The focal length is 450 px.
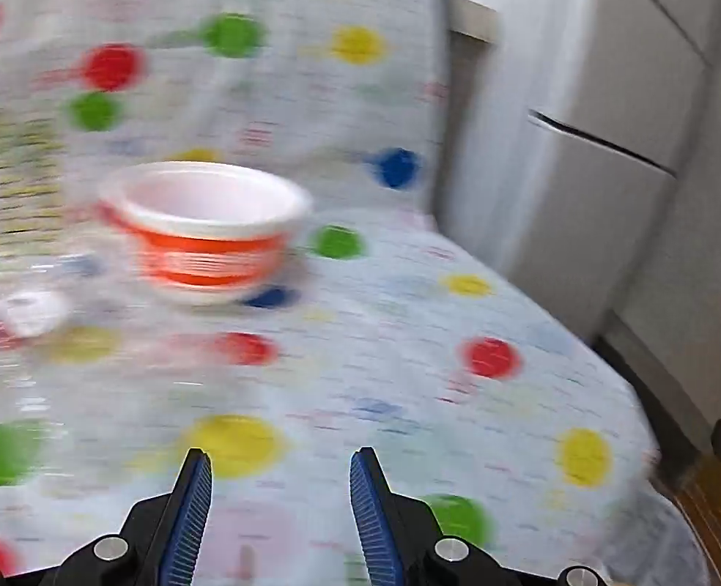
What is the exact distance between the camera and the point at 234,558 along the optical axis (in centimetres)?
16.2

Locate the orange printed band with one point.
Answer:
[210,264]

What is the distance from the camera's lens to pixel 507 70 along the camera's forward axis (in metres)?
0.576

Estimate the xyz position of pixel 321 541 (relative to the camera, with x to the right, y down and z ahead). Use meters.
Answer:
(-0.014, 0.112, 0.182)

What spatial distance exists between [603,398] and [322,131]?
337mm

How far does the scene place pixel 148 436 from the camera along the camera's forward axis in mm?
200

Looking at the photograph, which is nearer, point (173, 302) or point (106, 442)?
point (106, 442)

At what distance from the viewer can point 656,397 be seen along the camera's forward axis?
94.7 cm

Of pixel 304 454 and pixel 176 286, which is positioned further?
pixel 176 286

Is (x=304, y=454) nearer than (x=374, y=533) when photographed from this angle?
No

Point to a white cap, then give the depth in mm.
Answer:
[32,321], 251 mm

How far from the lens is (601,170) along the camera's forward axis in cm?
62.1

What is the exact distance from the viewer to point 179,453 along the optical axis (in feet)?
0.650

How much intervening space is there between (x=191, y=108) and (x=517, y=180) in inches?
17.62

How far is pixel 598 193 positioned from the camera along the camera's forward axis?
0.653 m

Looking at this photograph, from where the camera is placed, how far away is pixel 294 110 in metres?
0.390

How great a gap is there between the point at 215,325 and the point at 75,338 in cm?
9.6

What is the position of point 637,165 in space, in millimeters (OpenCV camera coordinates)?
(500, -238, 673)

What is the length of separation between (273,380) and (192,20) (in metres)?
0.299
